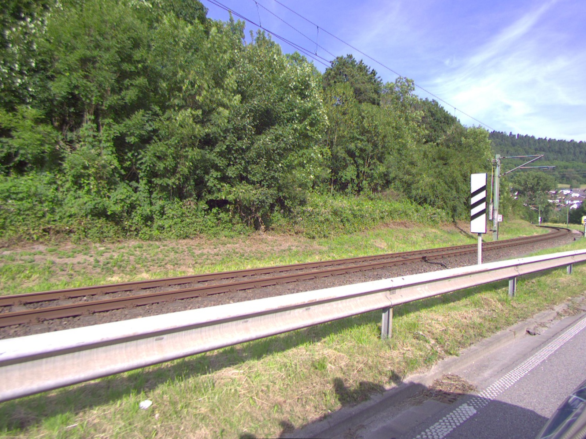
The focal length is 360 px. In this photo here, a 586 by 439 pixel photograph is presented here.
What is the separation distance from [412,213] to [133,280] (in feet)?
89.7

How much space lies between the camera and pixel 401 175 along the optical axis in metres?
46.3

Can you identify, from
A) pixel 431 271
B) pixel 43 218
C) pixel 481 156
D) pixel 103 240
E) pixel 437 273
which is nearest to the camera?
pixel 437 273

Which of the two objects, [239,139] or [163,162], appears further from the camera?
[239,139]

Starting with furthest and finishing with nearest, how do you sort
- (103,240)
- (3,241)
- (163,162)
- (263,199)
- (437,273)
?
(263,199), (163,162), (103,240), (3,241), (437,273)

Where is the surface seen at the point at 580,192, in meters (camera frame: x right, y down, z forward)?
(50.04, -4.51, 63.72)

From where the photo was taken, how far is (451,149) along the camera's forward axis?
47874 millimetres

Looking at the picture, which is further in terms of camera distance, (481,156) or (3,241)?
(481,156)

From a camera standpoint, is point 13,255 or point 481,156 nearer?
point 13,255

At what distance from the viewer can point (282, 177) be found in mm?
21747

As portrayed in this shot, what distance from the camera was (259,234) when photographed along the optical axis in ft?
63.8

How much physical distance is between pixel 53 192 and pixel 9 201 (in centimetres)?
135

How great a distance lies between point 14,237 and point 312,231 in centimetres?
1468

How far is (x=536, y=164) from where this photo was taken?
32.5 m

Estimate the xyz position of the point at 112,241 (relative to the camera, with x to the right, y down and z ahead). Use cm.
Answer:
(-699, 83, 1400)

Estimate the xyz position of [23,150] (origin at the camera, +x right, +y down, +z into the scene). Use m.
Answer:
(-10.46, -2.59, 13.98)

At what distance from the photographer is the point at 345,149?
156 feet

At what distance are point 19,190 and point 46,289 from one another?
5329 millimetres

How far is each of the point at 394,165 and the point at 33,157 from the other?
3572 cm

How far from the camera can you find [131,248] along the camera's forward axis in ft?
45.0

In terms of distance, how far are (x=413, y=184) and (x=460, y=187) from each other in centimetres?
522

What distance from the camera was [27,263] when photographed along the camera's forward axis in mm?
10463

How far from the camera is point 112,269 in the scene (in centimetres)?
1148
